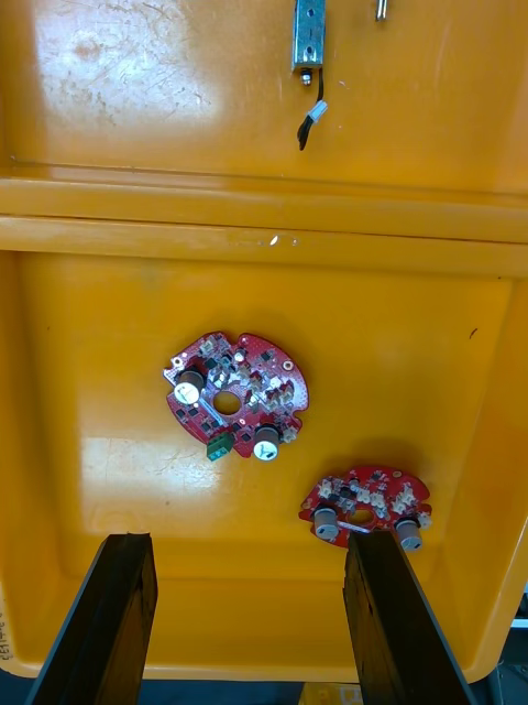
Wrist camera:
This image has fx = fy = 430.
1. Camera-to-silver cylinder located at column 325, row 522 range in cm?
30.5
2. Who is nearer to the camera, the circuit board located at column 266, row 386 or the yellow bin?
yellow bin
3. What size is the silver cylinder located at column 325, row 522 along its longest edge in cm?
2.2
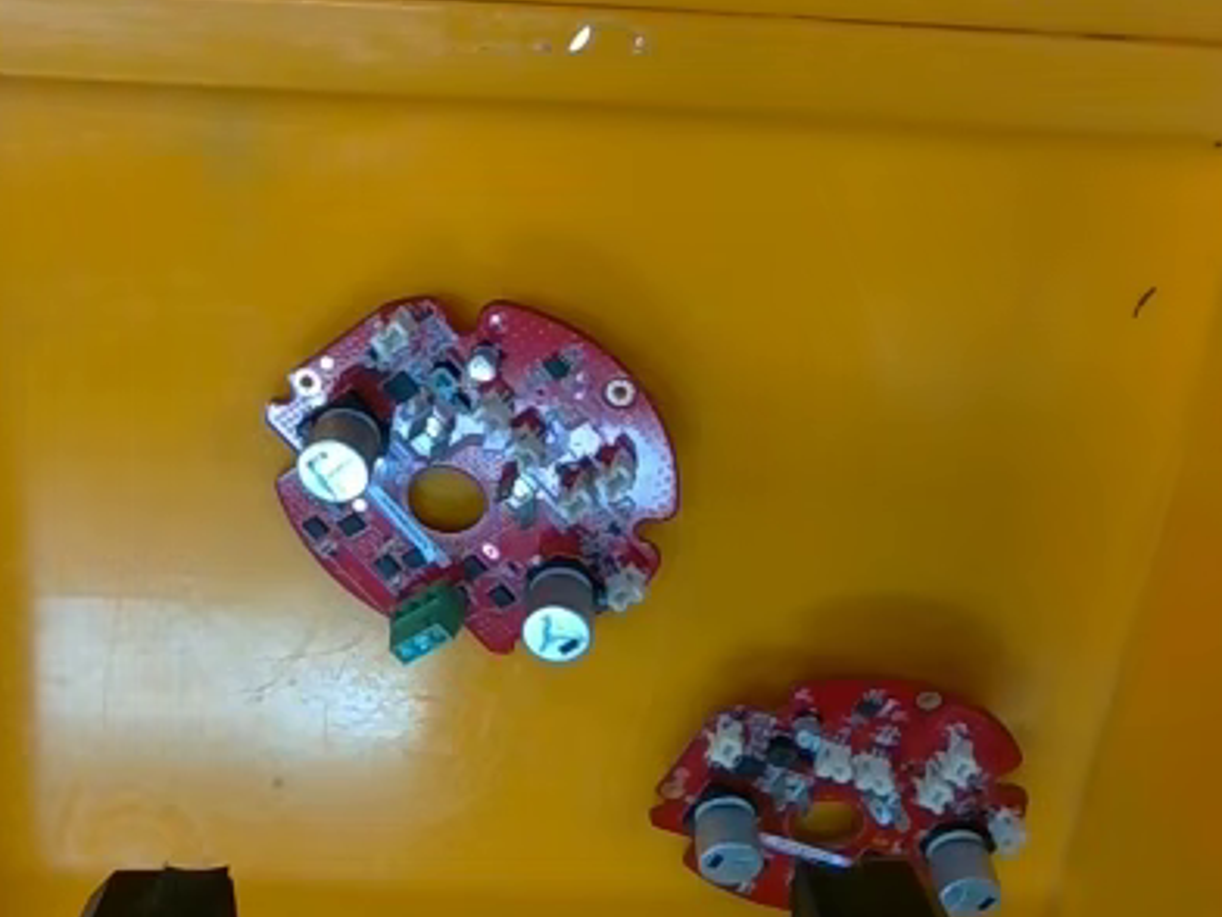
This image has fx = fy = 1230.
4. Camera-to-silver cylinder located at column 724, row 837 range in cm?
30.3
